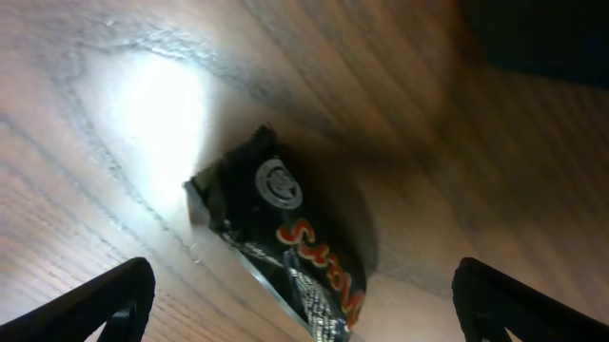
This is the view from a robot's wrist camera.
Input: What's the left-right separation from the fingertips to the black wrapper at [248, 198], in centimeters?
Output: Left: 1.4 centimeters.
